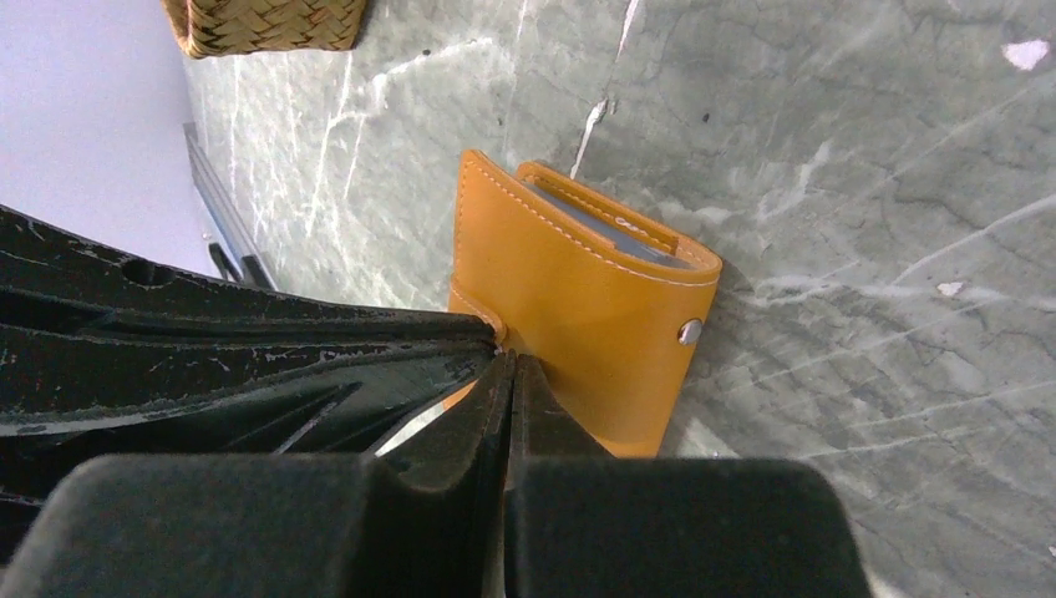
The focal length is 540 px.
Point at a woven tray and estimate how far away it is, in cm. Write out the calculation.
Position in the image: (222, 28)
Edge pixels: (173, 29), (358, 29)
Span in pixels = 358 - 173 = 185 px
Physical span ≈ 6.8 cm
Depth = focal length * physical span / span in pixels = 540 * 6.8 / 185 = 19.8 cm
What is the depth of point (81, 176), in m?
0.556
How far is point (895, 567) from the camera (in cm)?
11.0
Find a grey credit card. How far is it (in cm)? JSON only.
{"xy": [639, 249], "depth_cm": 12.5}
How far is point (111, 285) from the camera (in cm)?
10.9
